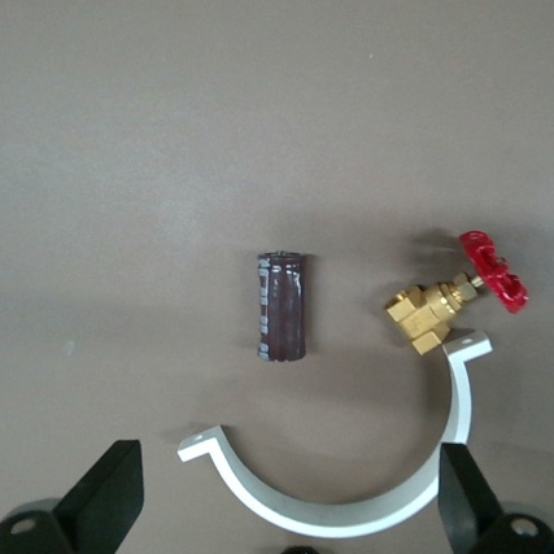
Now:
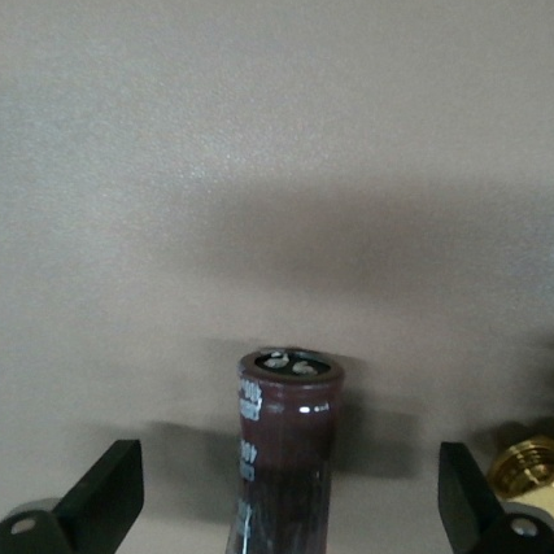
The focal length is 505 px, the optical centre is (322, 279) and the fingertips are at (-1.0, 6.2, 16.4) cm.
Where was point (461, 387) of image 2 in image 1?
[367, 266]
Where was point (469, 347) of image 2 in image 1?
[369, 245]
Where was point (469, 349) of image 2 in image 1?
[369, 246]
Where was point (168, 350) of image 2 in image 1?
[220, 257]
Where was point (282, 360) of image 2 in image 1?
[277, 253]
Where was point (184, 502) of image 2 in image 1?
[233, 336]
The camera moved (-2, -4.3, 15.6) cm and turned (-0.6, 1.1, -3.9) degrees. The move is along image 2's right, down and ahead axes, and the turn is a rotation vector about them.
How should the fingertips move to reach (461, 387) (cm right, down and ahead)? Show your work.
Match in image 1: (367, 266)
Lens distortion: small
Corrected for the turn = (367, 266) rotated by (0.6, -1.1, 3.9) degrees = (358, 263)
Disparity in y = 263 − 387 = -124 px
Pixels from centre = 263 − 279 = -16 px
Depth = (focal length × move down − pixels from centre × move ahead) / disparity = (505 × (-4.3) − (-16) × 15.6) / (-124) = (-2171.5 − (-249.6)) / (-124) = -1921.9 / (-124) = 15.5 cm
Right of the camera = (x − centre x) × depth / focal length = (461 − 322) × 15.5 / 505 = 4.3 cm
Down from the camera = (y − centre y) × depth / focal length = (387 − 279) × 15.5 / 505 = 3.3 cm
Offset = (right, down, depth) − fingertips = (4.3, 3.3, 15.5) − (-1.0, 6.2, 16.4) = (5.3, -2.9, -0.9) cm
Would closing now pinch that exact spot? no
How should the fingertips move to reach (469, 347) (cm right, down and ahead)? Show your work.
Match in image 1: (369, 245)
Lens distortion: small
Corrected for the turn = (369, 245) rotated by (0.6, -1.1, 3.9) degrees = (362, 243)
Disparity in x = 362 − 469 = -107 px
Pixels from centre = 362 − 322 = 40 px
Depth = (focal length × move right − pixels from centre × move ahead) / disparity = (505 × (-2) − 40 × 15.6) / (-107) = (-1010 − 624) / (-107) = -1634 / (-107) = 15.3 cm
Right of the camera = (x − centre x) × depth / focal length = (469 − 322) × 15.3 / 505 = 4.5 cm
Down from the camera = (y − centre y) × depth / focal length = (347 − 279) × 15.3 / 505 = 2.1 cm
Offset = (right, down, depth) − fingertips = (4.5, 2.1, 15.3) − (-1.0, 6.2, 16.4) = (5.5, -4.1, -1.1) cm
Would closing now pinch that exact spot? no
